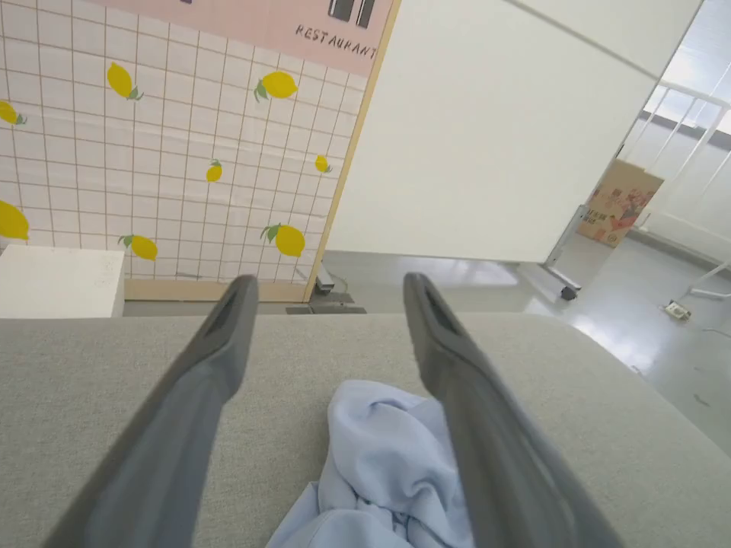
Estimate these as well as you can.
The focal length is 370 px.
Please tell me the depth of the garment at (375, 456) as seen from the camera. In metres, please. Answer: 0.25 m
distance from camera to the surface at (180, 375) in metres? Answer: 0.07 m
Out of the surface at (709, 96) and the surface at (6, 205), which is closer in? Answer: the surface at (6, 205)
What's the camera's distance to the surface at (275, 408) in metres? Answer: 0.32 m
